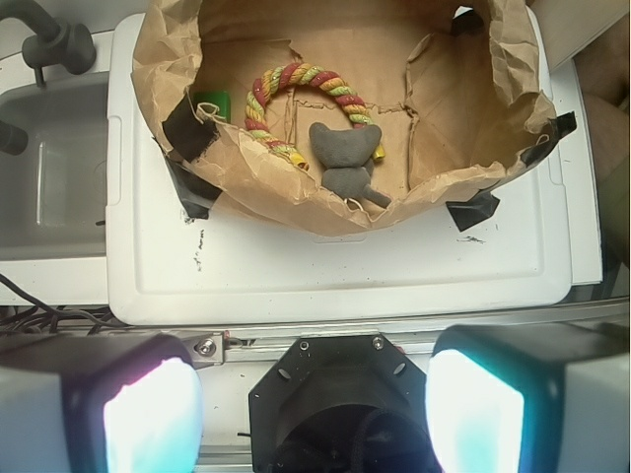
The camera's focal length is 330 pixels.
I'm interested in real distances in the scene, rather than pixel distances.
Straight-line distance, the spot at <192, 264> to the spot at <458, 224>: 23.2 centimeters.
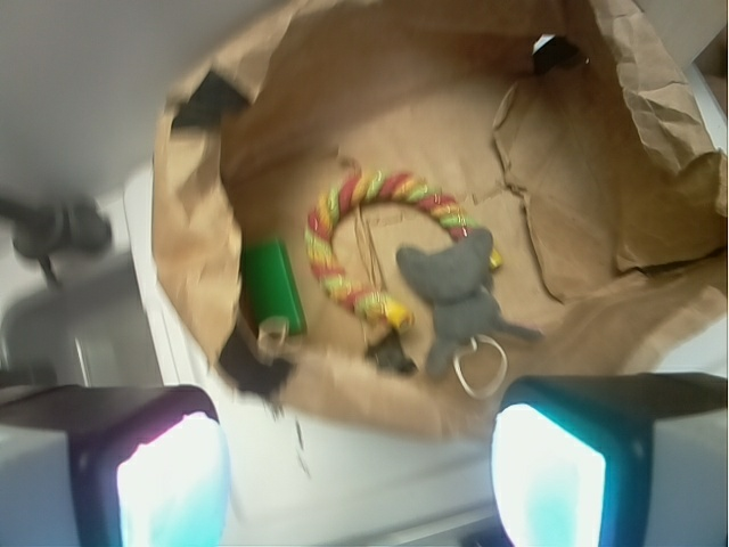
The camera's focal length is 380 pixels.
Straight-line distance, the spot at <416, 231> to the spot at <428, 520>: 18.4 centimeters.
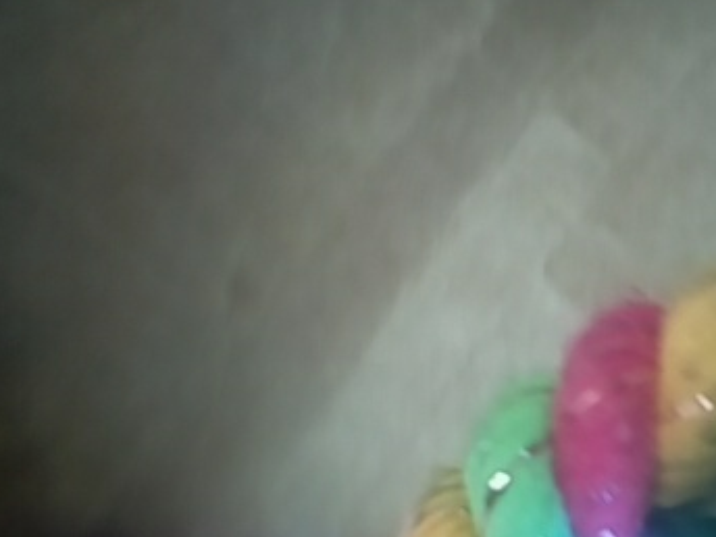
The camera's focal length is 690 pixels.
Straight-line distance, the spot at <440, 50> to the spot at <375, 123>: 1.1 centimeters.
